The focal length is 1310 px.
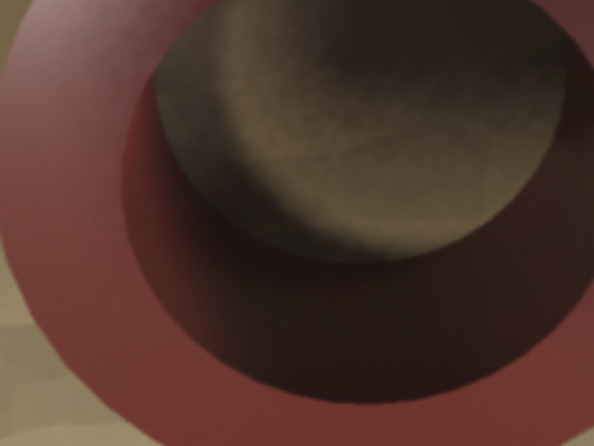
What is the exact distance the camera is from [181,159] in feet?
0.81

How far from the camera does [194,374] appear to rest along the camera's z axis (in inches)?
8.36

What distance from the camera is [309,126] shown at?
0.24 m

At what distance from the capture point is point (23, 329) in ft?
0.87
